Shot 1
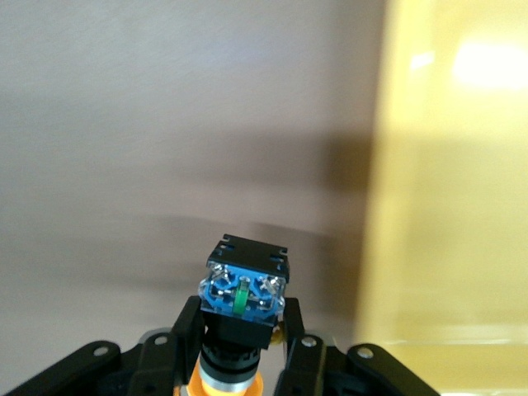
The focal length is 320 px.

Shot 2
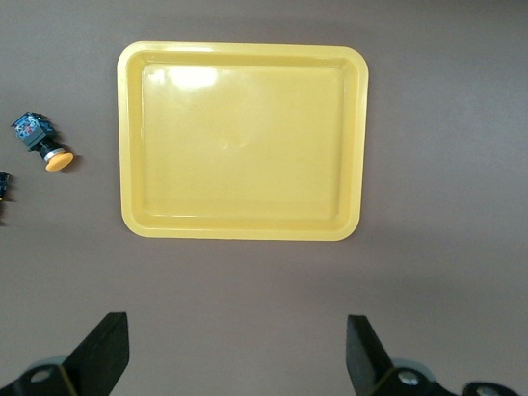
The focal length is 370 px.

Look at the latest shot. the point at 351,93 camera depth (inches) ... 19.9
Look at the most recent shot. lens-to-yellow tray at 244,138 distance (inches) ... 20.9
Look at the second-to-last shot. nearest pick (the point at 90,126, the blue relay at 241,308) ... blue relay at 241,308
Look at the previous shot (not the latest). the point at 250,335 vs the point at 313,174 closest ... point at 250,335
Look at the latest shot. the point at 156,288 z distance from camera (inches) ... 22.4
